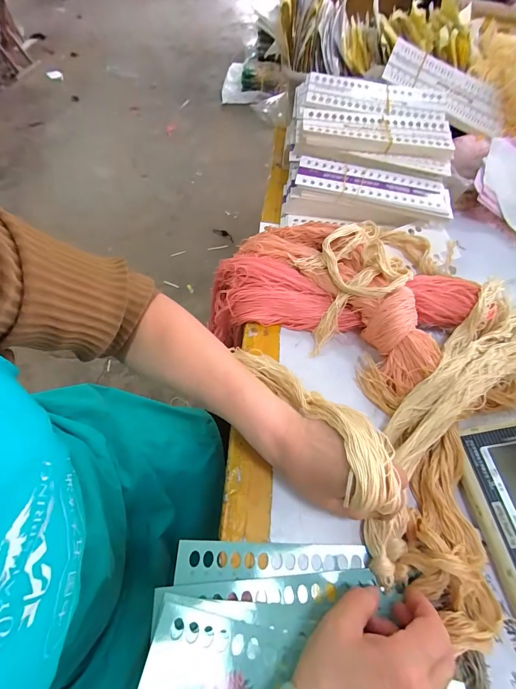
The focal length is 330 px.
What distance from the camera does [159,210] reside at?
1.56 meters

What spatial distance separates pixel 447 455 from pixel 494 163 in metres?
0.55

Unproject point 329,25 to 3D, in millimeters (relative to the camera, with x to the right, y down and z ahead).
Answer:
(138, -611, 625)

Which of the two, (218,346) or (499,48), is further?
(499,48)

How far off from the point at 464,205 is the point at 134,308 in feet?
2.16

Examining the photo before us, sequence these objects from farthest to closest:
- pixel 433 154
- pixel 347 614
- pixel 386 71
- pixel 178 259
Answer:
pixel 178 259 > pixel 386 71 > pixel 433 154 > pixel 347 614

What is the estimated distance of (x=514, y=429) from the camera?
0.35 m

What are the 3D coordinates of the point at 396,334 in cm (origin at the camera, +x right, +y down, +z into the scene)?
(16.7, -1.2, 39.2)

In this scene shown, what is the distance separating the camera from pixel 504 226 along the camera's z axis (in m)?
0.60

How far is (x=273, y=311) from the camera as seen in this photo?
0.45 meters

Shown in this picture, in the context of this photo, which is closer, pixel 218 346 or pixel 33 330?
pixel 33 330

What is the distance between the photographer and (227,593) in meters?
0.29

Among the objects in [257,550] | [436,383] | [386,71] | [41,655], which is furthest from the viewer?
[386,71]

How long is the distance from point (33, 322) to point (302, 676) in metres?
0.32

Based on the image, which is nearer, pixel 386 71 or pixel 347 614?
pixel 347 614

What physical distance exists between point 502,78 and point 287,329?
670 mm

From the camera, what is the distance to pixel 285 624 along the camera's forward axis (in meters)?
0.28

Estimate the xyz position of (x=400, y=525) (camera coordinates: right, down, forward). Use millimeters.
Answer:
(139, 177, 317)

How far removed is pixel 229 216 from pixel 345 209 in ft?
3.90

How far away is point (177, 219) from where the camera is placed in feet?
5.04

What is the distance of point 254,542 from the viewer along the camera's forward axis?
1.046 ft

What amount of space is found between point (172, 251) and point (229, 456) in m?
1.32

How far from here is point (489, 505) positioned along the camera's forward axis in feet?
1.08
